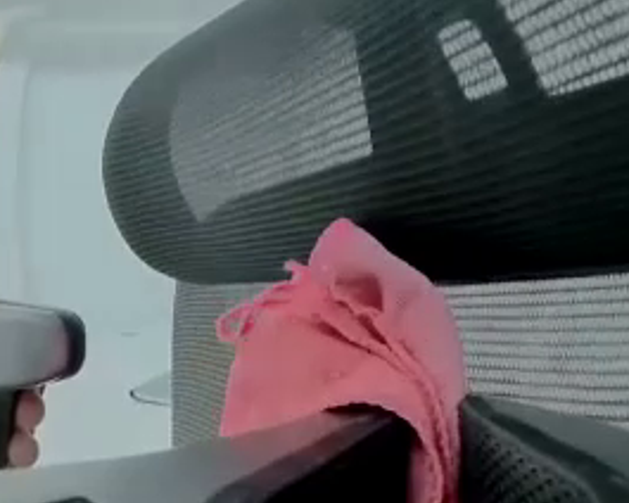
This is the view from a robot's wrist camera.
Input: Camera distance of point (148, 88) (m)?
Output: 0.204
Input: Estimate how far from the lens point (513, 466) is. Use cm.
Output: 5.5
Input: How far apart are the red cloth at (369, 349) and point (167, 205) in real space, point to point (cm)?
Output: 15.9
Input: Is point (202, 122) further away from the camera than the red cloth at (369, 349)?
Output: Yep.
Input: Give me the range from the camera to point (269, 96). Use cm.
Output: 16.5
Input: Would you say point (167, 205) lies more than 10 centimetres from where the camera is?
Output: Yep.
